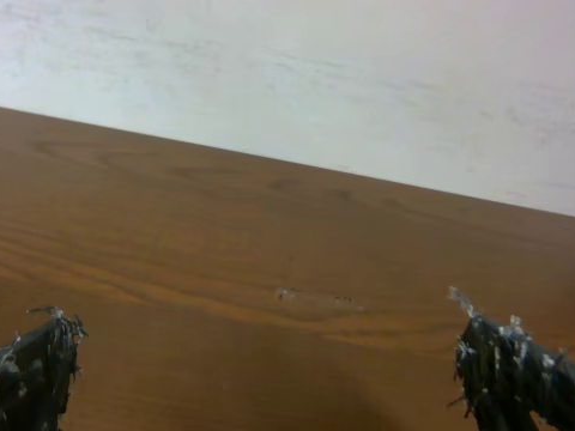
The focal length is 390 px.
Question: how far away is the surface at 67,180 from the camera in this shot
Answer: 44.5 centimeters

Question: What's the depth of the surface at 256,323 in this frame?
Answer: 32.3 centimeters

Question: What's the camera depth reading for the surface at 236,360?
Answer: 28.7 centimeters

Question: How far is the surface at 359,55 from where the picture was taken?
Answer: 54.4 centimeters

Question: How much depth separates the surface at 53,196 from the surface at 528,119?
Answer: 17.5 centimeters

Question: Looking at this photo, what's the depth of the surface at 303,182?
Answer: 57.2 centimeters

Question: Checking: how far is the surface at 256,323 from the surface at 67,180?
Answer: 29.8 centimeters

